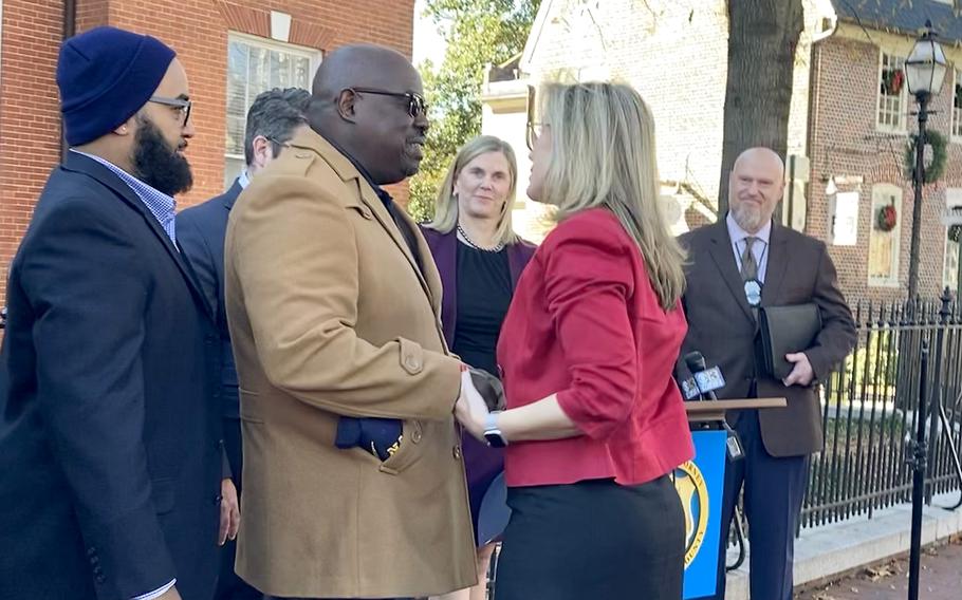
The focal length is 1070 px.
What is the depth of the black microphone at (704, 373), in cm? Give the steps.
Opposite edges: (691, 352), (716, 399)
Real size parallel to the image plane ≈ 20.4 cm
Apparent size = √((716 - 691)² + (399 - 352)²) = 53 px
Depth = focal length × real size / apparent size = 1070 × 20.4 / 53 = 411.8 cm
